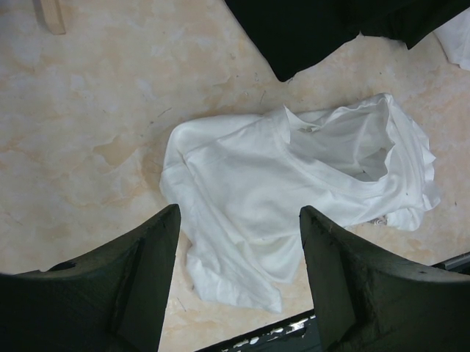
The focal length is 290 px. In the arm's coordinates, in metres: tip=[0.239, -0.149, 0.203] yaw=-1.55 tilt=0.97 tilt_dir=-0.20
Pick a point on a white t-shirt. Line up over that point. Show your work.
White t-shirt: pixel (240, 174)
Where the gripper would land: (200, 204)
Offset right in the picture ≈ 0.042 m
Offset up in the picture ≈ 0.031 m
Picture right, in the arm's axes = (cos(yaw), sin(yaw)) = (cos(-1.55), sin(-1.55)) = (0.021, -1.000)
Picture up, in the arm's axes = (-sin(yaw), cos(yaw)) = (1.000, 0.021)
Move = offset right × picture right + offset up × picture up = 0.042 × (0.021, -1.000) + 0.031 × (1.000, 0.021) = (0.032, -0.041) m
Target = tip + move = (0.239, -0.149) + (0.032, -0.041) = (0.271, -0.190) m
Distance to move = √(0.032² + (-0.041)²) = 0.052 m
Lined up already (within 0.02 m)? 0.052 ≥ 0.02, so no
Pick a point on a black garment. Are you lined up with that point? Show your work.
Black garment: pixel (294, 33)
Where the gripper would land: (200, 204)
Offset right in the picture ≈ 0.125 m
Offset up in the picture ≈ 0.214 m
Picture right, in the arm's axes = (cos(yaw), sin(yaw)) = (cos(-1.55), sin(-1.55)) = (0.021, -1.000)
Picture up, in the arm's axes = (-sin(yaw), cos(yaw)) = (1.000, 0.021)
Move = offset right × picture right + offset up × picture up = 0.125 × (0.021, -1.000) + 0.214 × (1.000, 0.021) = (0.217, -0.121) m
Target = tip + move = (0.239, -0.149) + (0.217, -0.121) = (0.456, -0.270) m
Distance to move = √(0.217² + (-0.121)²) = 0.248 m
Lined up (within 0.02 m)? 0.248 ≥ 0.02, so no
